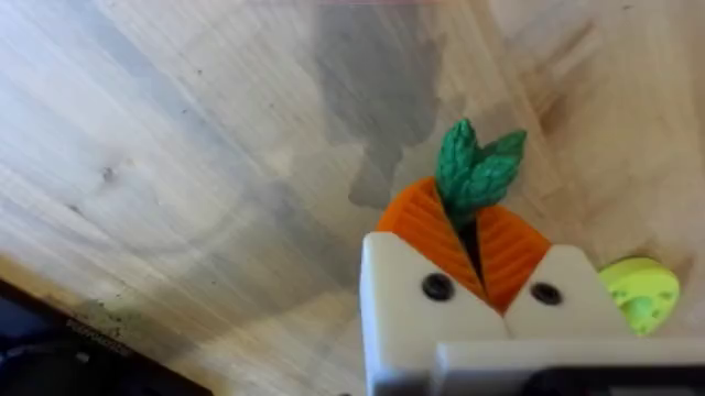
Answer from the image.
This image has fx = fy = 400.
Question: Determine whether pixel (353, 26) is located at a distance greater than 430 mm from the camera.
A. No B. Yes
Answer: A

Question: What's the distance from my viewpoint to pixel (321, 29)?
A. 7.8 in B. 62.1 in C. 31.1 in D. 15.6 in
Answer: A

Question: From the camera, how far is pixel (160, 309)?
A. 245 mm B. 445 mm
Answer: A

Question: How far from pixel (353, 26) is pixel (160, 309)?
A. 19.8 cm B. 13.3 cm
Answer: A

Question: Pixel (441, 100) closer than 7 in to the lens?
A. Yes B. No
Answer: B

